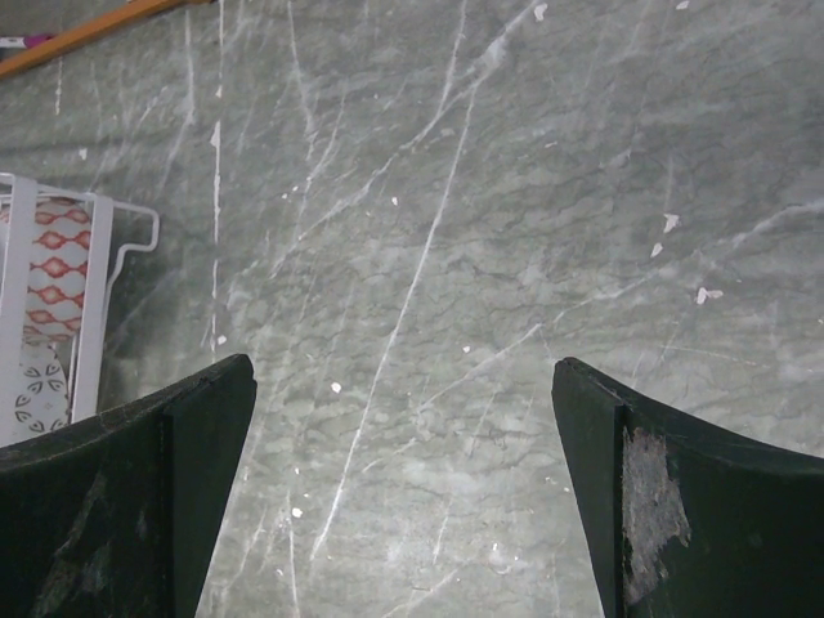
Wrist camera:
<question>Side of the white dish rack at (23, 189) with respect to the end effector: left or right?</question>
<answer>left</answer>
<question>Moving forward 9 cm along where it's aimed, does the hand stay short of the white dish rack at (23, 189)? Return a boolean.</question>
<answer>true</answer>
